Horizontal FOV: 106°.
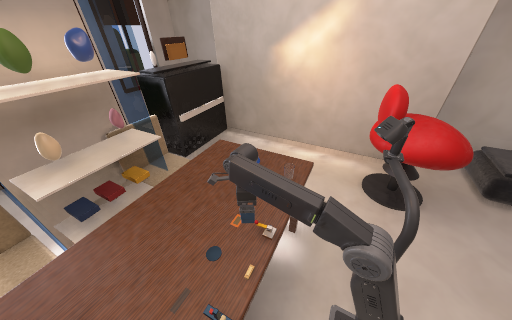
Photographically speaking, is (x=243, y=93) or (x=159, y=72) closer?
(x=159, y=72)

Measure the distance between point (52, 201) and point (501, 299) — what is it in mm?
3481

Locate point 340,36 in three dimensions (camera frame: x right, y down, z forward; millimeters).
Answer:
(1061, -1551, 2416)

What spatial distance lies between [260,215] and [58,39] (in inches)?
70.95

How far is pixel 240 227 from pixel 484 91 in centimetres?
362.8

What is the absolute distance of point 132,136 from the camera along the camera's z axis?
5.375 feet

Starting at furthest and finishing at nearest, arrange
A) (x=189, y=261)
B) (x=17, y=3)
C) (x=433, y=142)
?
(x=433, y=142) > (x=17, y=3) > (x=189, y=261)

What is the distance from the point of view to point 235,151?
1.516 ft

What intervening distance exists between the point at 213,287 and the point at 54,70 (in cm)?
175.9

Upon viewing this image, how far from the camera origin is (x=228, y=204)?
1.211m

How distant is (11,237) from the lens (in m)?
1.281

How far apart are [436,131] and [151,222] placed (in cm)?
233.2

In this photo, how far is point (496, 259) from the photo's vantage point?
5.485ft

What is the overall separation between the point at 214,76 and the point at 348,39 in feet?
6.665

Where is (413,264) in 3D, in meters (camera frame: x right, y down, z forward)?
(1.352, 0.897, 1.652)

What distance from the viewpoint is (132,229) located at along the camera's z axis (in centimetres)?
107.2

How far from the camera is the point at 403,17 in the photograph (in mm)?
2084

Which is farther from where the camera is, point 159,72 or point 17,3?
point 159,72

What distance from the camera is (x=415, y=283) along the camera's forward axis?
153.0 cm

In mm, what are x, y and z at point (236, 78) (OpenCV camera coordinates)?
(-343, -1433, 3382)

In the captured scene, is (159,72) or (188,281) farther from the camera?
(159,72)

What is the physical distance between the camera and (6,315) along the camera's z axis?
0.755 meters

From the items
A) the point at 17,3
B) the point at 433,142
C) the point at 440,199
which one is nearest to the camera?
the point at 17,3
